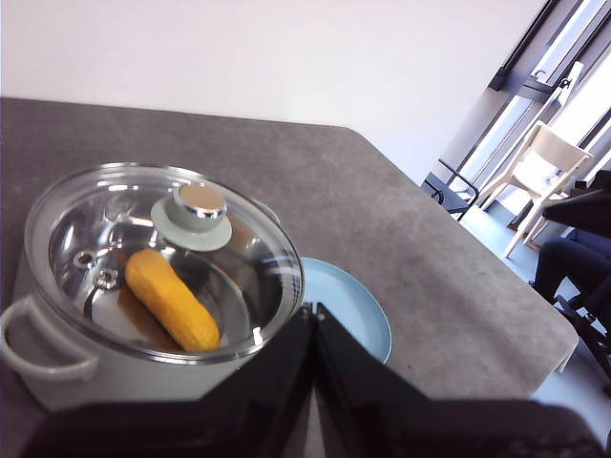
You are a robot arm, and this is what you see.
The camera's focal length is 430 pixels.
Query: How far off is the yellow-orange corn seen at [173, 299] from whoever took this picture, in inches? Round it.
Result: About 16 in from the camera.
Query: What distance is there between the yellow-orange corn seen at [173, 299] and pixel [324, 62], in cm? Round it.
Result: About 79 cm apart.
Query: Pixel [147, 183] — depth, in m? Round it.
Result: Roughly 0.45 m.
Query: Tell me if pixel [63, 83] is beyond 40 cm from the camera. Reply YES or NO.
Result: YES.
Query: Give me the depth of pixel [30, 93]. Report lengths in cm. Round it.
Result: Looks like 70 cm.
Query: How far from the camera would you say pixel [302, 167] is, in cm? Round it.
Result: Estimated at 93 cm.
